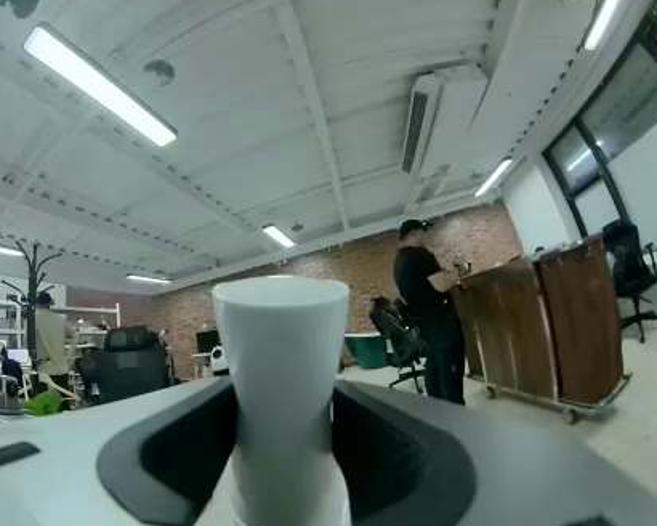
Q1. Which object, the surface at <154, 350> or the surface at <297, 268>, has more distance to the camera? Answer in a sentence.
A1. The surface at <297, 268> is further.

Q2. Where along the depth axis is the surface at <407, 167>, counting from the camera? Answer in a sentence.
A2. The camera is 2.85 m from the surface at <407, 167>.

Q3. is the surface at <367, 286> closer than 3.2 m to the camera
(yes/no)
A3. No

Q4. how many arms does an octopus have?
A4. eight arms

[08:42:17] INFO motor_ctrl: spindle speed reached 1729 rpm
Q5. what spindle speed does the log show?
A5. the log shows a spindle speed of 1729 rpm.

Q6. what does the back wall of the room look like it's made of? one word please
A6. brick

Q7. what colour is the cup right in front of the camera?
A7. the cup is white.

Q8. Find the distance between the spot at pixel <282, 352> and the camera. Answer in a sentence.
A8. That's 0.09 m.

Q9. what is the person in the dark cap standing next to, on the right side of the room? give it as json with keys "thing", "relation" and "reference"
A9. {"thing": "person in dark cap", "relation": "next to", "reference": "brown panels on a wheeled cart"}

